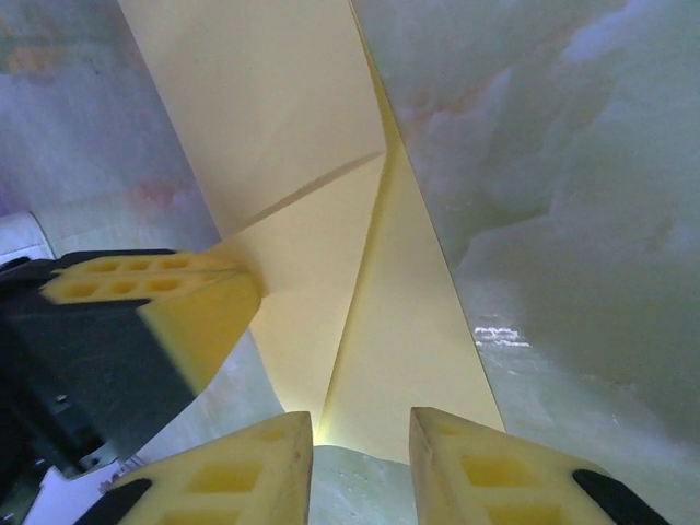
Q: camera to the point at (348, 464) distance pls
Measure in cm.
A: 17.6 centimeters
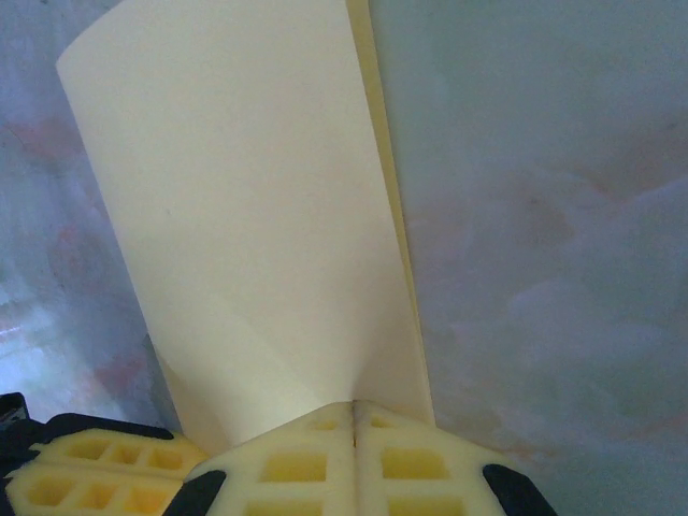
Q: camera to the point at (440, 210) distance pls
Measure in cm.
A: 7.1 centimeters
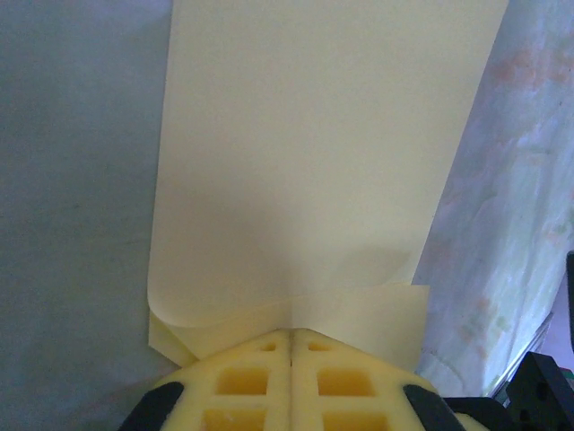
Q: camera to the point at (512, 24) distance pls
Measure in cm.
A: 13.4 centimeters
